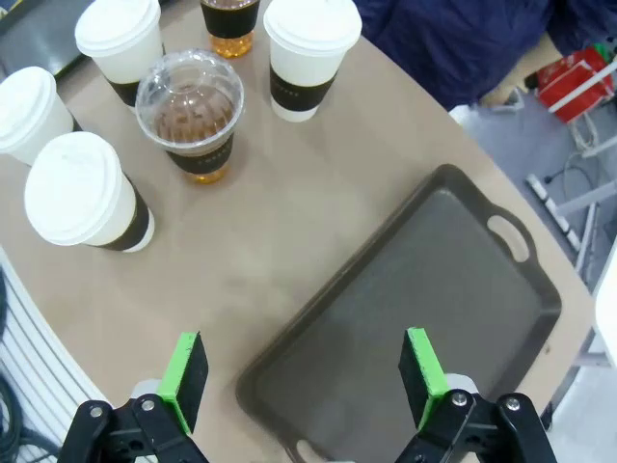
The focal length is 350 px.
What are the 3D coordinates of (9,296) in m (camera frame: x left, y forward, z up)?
(0.537, 0.452, -0.100)

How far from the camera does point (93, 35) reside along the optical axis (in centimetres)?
23.5

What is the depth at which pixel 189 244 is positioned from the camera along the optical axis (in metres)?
0.382

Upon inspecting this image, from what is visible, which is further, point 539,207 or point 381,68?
point 539,207

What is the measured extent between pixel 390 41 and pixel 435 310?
47.8 cm

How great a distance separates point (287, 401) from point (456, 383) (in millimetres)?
305

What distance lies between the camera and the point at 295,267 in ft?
1.296

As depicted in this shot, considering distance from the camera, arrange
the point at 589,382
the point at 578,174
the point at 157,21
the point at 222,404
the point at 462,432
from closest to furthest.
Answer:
1. the point at 462,432
2. the point at 157,21
3. the point at 222,404
4. the point at 589,382
5. the point at 578,174

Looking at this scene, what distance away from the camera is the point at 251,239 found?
15.47 inches

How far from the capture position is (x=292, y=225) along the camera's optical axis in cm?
40.3

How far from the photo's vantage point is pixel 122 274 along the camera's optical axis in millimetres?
363

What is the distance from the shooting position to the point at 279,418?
1.164ft

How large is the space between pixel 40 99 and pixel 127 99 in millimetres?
131

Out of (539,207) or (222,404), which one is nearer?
(222,404)

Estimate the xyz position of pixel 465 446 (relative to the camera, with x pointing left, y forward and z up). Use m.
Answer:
(-0.046, 0.084, -0.061)

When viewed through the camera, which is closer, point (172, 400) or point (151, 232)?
point (172, 400)

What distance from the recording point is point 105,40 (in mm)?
237

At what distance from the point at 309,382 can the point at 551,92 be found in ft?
7.038

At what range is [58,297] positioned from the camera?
1.130 ft

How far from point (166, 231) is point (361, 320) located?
24.6 cm

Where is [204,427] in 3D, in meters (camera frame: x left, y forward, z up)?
(0.119, 0.348, -0.213)

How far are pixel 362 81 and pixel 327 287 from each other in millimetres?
288

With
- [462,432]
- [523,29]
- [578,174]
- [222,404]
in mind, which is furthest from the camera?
[578,174]
